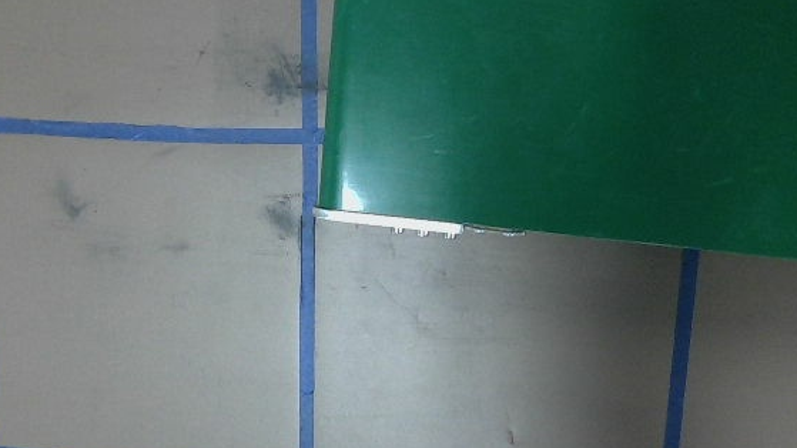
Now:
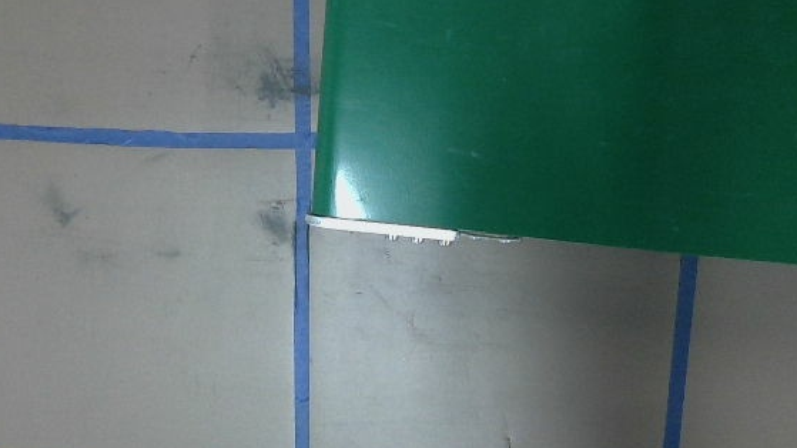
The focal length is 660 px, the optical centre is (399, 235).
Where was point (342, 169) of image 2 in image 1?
[349, 162]
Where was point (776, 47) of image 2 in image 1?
[777, 45]
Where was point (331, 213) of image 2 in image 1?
[338, 205]
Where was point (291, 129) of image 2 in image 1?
[298, 124]
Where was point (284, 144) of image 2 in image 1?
[291, 140]
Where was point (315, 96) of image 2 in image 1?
[323, 92]
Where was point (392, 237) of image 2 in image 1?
[398, 230]
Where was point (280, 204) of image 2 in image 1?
[286, 199]
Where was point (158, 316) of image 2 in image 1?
[166, 308]
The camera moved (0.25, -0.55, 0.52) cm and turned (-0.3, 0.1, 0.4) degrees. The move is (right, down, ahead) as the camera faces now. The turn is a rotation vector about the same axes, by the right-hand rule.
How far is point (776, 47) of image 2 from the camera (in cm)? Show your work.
Match in image 1: (777, 45)
Lens distortion: small
Without the rotation = (777, 45) rotated by (0.3, -0.1, -0.4) degrees = (775, 39)
Parallax in y = 39 - 47 = -8 px, too small to triangulate
Depth: about 32.0 cm
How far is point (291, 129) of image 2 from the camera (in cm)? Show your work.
Match in image 1: (298, 124)
Lens distortion: small
Without the rotation = (298, 124) rotated by (0.3, -0.1, -0.4) degrees = (296, 121)
Parallax in y = 121 - 129 = -8 px, too small to triangulate
Depth: about 41.6 cm
